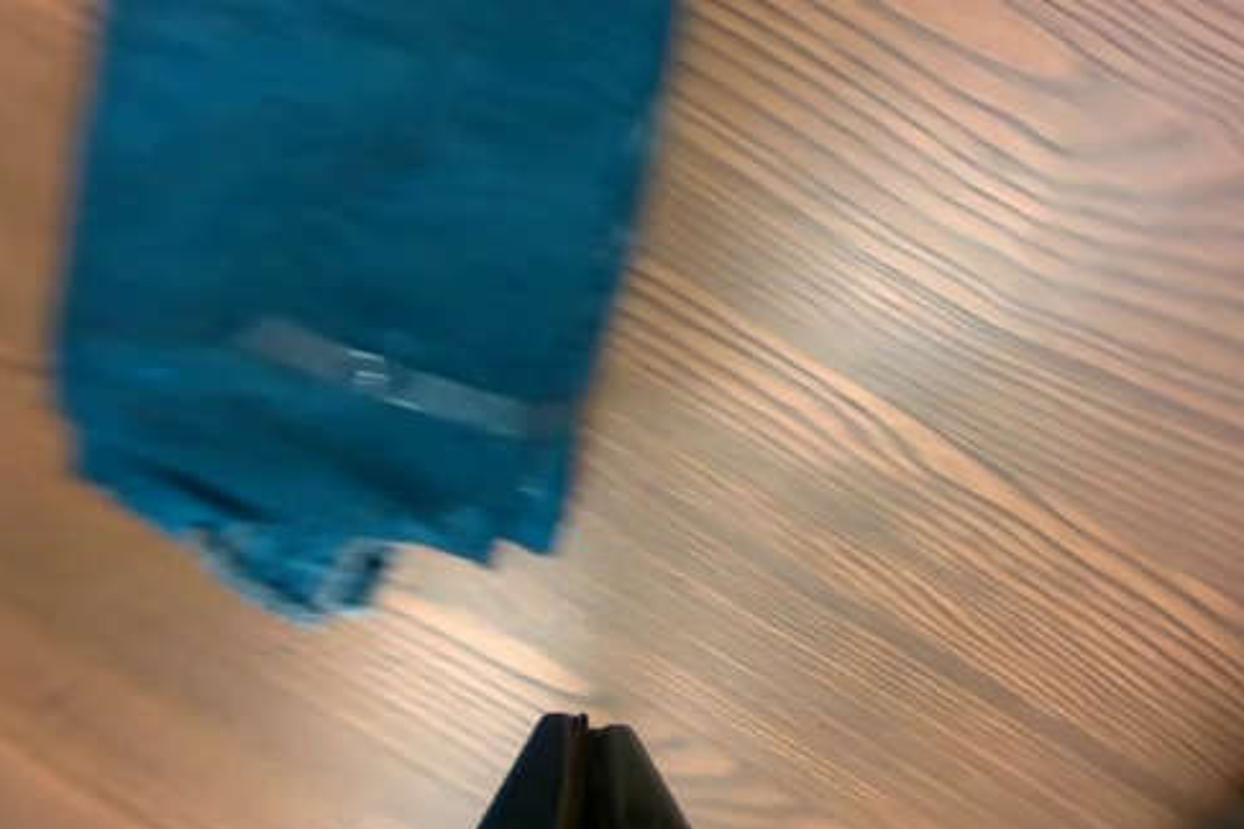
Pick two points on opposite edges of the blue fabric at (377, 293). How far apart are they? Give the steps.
Real size ≈ 18.4 cm
Opposite edges: (73, 250), (603, 325)
Apparent size = √((603 - 73)² + (325 - 250)²) = 535 px
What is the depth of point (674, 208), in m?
0.292
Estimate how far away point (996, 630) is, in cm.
32.3
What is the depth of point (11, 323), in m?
0.344
